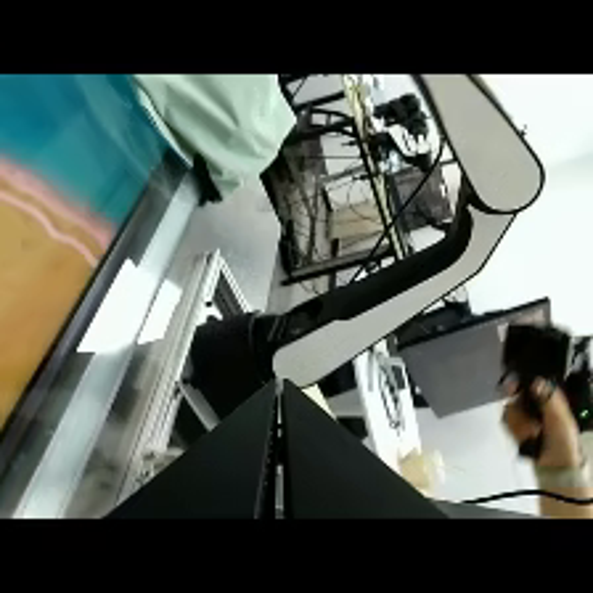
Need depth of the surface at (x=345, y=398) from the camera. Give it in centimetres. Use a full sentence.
In this image, the depth of the surface at (x=345, y=398) is roughly 182.0 cm.
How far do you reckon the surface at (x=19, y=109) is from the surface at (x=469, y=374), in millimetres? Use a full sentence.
As the crow flies, the surface at (x=19, y=109) to the surface at (x=469, y=374) is 1508 mm.
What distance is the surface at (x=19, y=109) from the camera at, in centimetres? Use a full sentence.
The depth of the surface at (x=19, y=109) is 54.3 cm.
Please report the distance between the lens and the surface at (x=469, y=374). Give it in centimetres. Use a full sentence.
The camera sees the surface at (x=469, y=374) at a depth of 179.2 cm.
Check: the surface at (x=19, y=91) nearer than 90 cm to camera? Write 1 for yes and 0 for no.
1
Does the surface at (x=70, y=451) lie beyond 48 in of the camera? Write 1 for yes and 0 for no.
0
